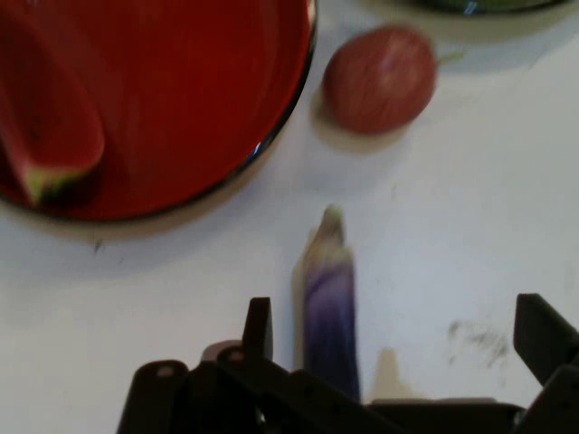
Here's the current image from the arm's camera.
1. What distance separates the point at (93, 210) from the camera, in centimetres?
31.7 cm.
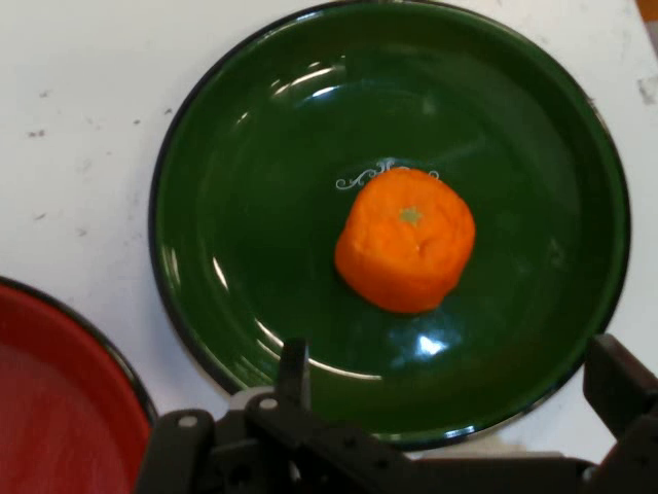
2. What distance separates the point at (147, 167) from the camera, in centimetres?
33.7 cm.
